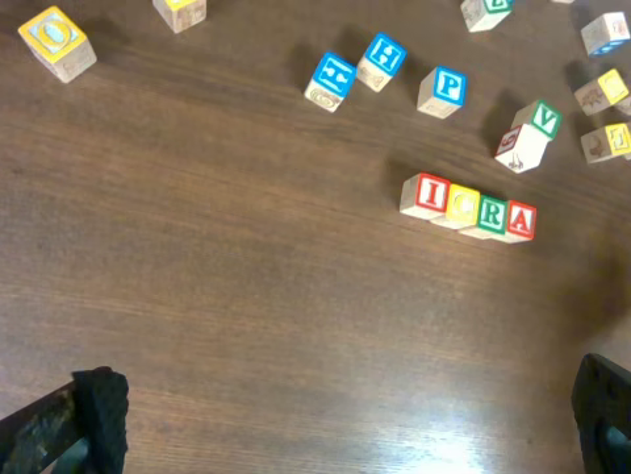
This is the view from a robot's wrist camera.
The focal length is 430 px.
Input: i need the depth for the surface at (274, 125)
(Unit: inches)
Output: approx. 14.1 in
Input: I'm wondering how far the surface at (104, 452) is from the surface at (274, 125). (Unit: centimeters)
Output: approx. 30.4 cm
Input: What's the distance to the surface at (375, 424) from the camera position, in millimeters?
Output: approx. 348 mm
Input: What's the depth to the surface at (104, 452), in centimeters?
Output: approx. 8.7 cm
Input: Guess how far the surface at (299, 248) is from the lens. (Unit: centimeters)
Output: approx. 35.1 cm
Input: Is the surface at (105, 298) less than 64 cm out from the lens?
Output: yes
